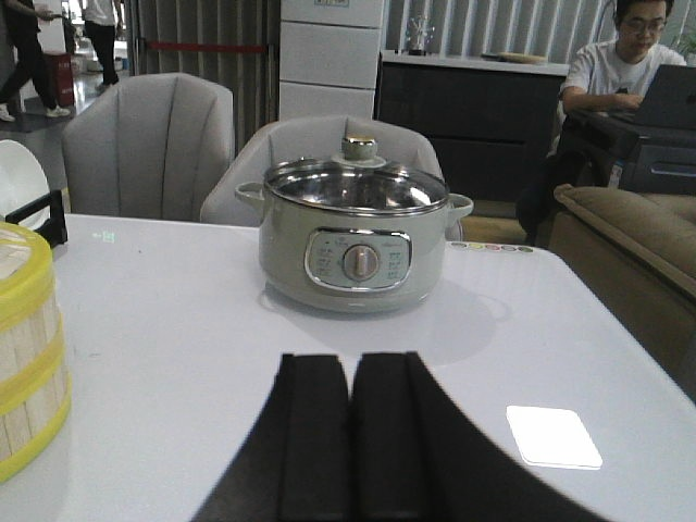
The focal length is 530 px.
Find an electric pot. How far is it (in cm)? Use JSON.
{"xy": [351, 236], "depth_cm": 59.0}
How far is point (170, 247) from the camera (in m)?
0.81
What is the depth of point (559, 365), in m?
0.59
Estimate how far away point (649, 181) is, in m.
1.74
